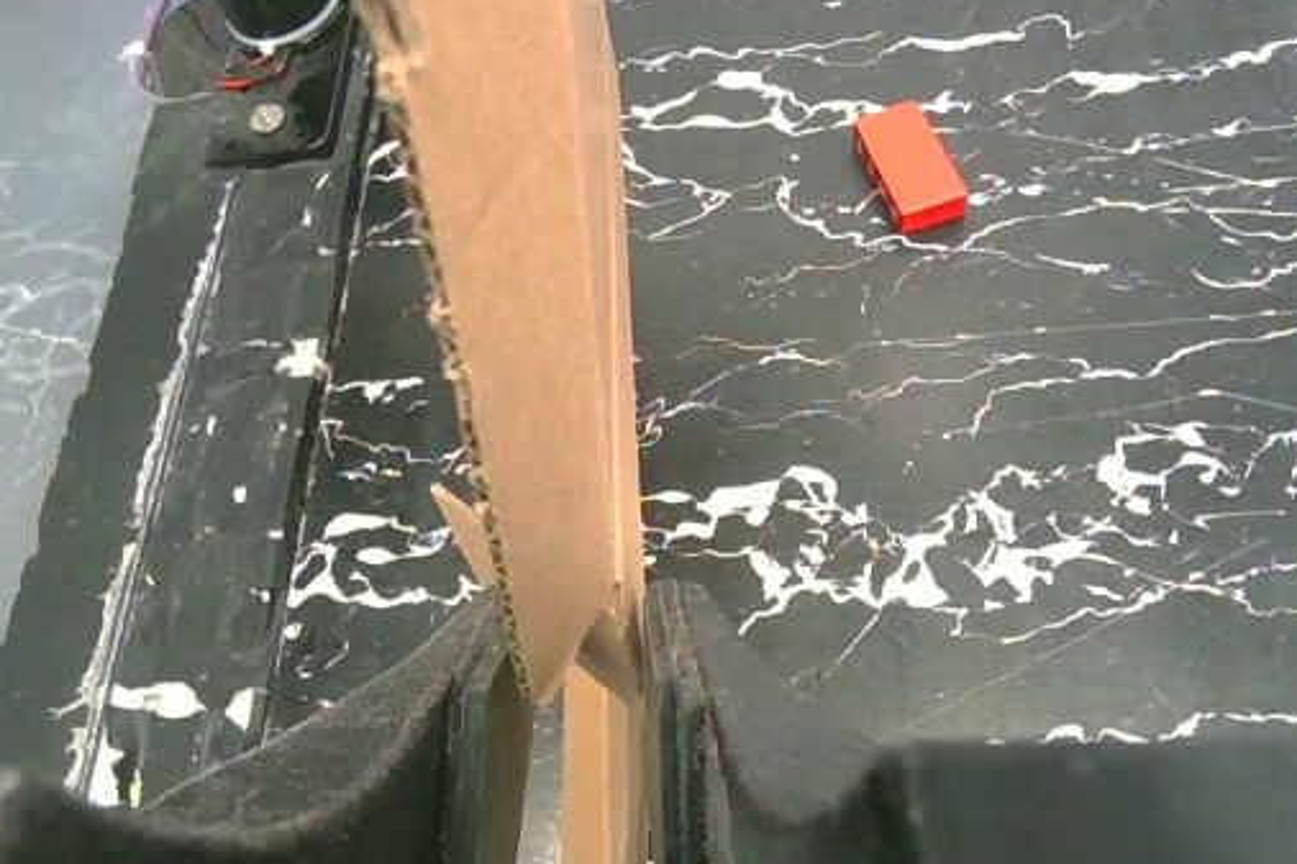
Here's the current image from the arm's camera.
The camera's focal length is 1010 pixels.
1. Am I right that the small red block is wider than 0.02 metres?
Yes
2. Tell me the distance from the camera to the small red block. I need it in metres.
Around 0.419 metres
